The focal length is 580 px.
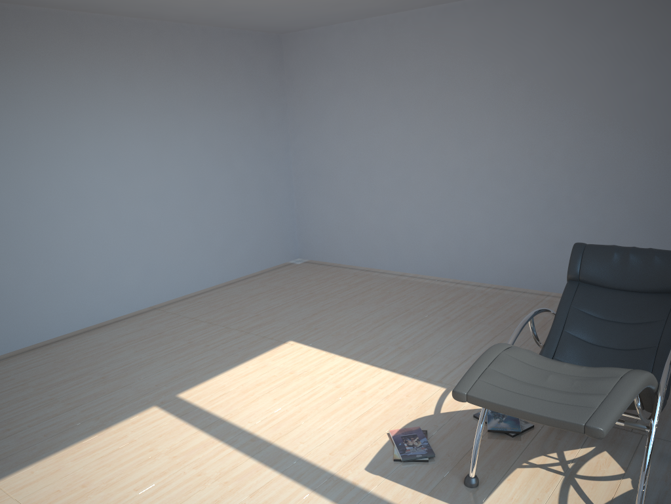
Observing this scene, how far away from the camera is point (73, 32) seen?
524 cm

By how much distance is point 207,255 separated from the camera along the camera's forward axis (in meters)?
6.69

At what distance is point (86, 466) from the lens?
333 cm

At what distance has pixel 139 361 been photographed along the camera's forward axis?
4.81m

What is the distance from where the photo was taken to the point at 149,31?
19.2ft

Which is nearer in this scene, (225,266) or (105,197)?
(105,197)

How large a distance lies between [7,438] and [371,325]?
9.70 ft

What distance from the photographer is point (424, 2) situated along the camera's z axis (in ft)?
19.0

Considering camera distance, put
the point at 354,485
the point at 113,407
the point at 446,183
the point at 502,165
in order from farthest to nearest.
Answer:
the point at 446,183, the point at 502,165, the point at 113,407, the point at 354,485

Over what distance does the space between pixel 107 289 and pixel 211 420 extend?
2558 mm

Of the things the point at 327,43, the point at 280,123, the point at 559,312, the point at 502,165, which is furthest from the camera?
the point at 280,123

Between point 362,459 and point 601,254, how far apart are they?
2.02 metres

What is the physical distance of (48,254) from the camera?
17.2 ft

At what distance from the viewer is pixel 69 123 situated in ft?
17.4

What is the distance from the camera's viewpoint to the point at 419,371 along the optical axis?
4307 millimetres

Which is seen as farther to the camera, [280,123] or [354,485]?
[280,123]

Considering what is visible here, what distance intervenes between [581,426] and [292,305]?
13.4ft

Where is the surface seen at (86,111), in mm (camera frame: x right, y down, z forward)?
(-2315, -1308, 5409)

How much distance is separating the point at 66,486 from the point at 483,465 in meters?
2.26

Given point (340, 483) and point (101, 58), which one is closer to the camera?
point (340, 483)

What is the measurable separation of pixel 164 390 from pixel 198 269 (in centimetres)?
251

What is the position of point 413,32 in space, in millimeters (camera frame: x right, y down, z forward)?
(835, -2336, 6194)

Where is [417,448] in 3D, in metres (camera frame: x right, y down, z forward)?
(0.46, 1.10, 3.27)
